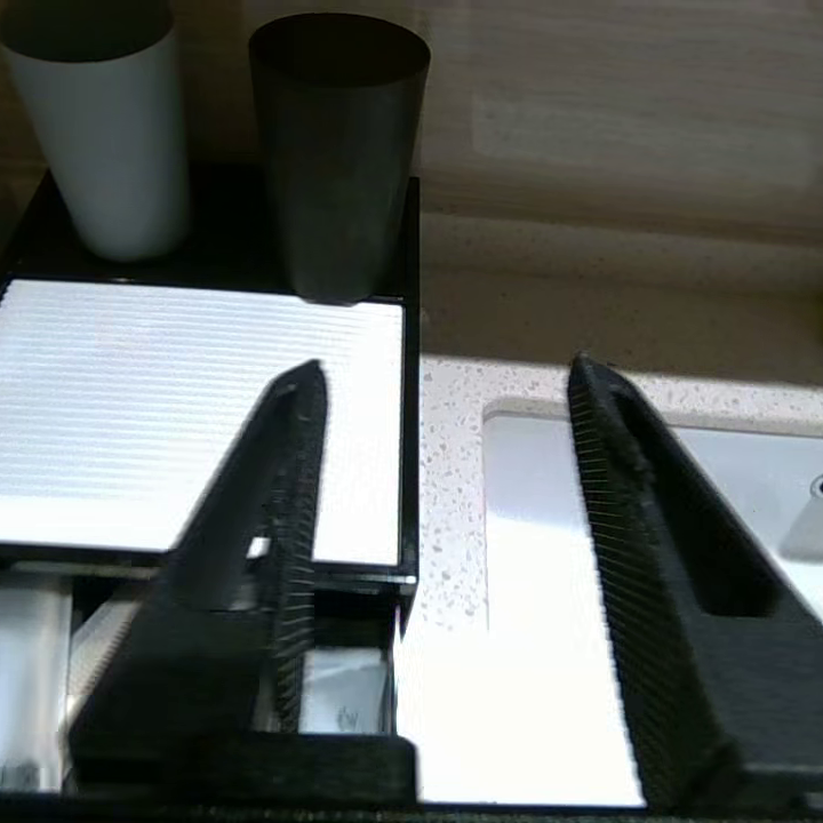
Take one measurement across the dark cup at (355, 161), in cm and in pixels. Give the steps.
True size: about 6.8 cm
Opposite edges: (261, 147), (412, 170)
Size in the image = sqrt((412 - 261)^2 + (170 - 147)^2) = 153 px
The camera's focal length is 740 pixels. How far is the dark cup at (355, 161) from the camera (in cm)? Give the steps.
Distance from the camera = focal length * true size / size in the image = 740 * 6.8 / 153 = 32.9 cm
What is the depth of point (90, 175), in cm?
34.1
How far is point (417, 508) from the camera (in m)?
0.311
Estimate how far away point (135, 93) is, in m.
0.310
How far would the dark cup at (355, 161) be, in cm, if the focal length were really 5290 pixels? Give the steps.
Distance from the camera = focal length * true size / size in the image = 5290 * 6.8 / 153 = 235.1 cm
